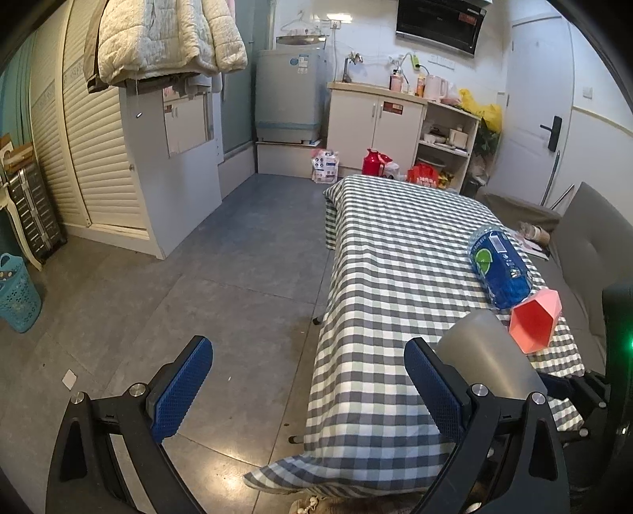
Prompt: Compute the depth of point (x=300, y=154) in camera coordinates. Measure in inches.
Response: 69.4 in

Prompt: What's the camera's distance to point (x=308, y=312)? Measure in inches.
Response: 34.8 in

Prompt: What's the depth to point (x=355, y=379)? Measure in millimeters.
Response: 186 mm

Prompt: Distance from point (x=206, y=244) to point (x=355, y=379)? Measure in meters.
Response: 1.146 m

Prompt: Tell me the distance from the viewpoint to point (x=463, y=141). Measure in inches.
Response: 59.7 in

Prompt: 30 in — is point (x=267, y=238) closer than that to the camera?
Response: nope

